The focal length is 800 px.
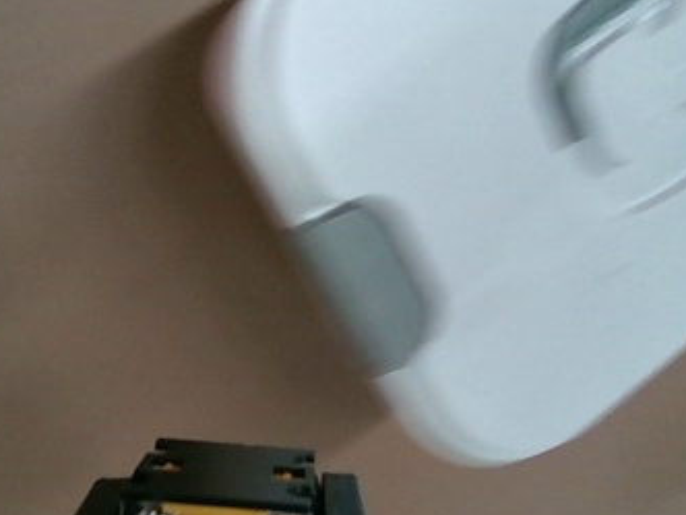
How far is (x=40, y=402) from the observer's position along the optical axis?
40.4 cm

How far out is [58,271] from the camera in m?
0.40

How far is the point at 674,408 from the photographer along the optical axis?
0.61m

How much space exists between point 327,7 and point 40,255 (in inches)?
8.11

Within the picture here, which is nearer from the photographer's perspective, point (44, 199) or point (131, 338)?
point (44, 199)

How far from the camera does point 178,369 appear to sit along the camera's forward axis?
43.4cm

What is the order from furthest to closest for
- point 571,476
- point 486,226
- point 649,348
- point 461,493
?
point 571,476, point 461,493, point 649,348, point 486,226

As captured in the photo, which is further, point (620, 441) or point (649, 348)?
point (620, 441)

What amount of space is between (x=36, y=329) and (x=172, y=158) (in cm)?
11.1

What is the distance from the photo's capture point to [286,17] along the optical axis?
0.869ft

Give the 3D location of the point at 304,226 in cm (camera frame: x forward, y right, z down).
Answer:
(28.5, -1.4, -1.1)

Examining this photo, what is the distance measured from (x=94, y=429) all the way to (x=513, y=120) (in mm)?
267

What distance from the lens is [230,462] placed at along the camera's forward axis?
0.524 feet

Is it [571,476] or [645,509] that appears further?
[645,509]

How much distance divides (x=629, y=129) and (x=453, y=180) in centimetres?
8.6

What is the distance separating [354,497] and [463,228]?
0.18m

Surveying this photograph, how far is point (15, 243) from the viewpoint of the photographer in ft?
1.25

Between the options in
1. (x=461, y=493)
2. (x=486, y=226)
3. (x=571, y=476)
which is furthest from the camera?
(x=571, y=476)

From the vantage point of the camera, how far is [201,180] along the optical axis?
41.8 centimetres

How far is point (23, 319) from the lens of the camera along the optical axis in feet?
1.29

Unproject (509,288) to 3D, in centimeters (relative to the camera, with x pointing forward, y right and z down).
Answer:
(32.9, 6.6, 1.2)

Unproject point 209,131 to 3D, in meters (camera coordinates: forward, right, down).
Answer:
(0.415, -0.071, -0.067)

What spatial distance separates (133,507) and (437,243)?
7.44 inches
